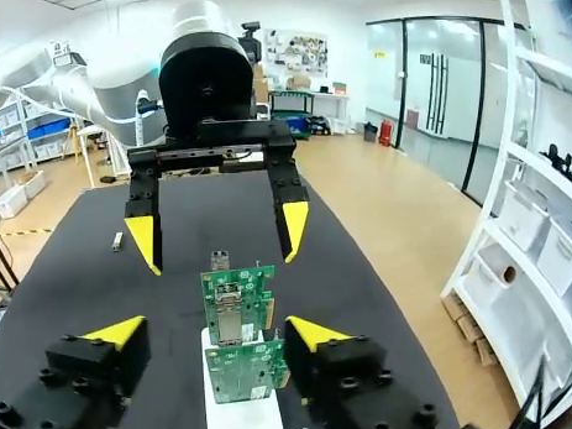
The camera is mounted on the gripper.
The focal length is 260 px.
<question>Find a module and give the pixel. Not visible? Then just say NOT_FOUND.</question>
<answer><116, 240></answer>
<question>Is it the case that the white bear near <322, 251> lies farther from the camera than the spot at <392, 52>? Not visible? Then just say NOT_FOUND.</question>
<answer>NOT_FOUND</answer>
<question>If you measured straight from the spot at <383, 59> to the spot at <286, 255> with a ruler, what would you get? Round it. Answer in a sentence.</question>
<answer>The segment joining the spot at <383, 59> and the spot at <286, 255> has a length of 16 feet.</answer>
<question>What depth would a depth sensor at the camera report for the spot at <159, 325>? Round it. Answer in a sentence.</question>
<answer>Along the camera's viewing axis, the spot at <159, 325> is 1 foot out.</answer>
